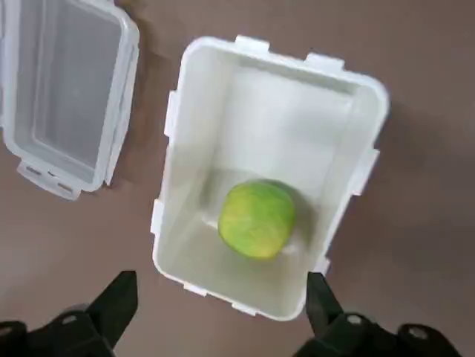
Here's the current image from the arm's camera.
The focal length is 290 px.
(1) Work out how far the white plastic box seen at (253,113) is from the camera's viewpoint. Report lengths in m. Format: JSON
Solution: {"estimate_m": 0.313}
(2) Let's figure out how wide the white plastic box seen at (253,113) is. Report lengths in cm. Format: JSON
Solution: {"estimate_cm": 15.0}
